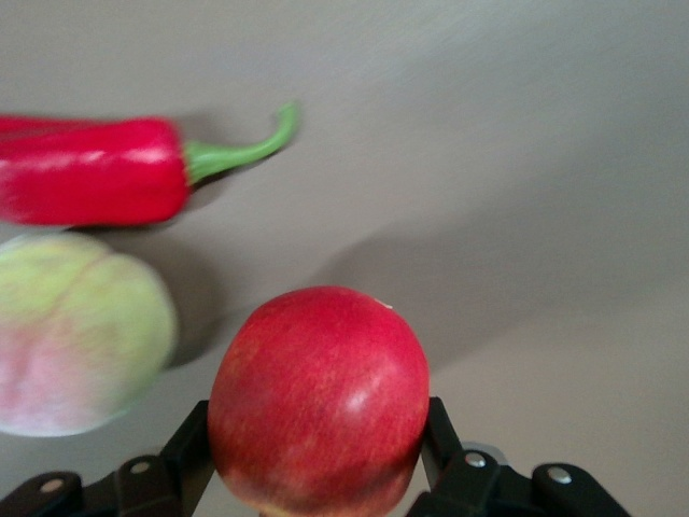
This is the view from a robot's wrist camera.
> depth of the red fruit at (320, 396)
11.4 centimeters
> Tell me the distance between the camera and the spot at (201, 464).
13.1 centimeters
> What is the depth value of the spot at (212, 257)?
19.5 centimeters
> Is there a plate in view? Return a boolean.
false
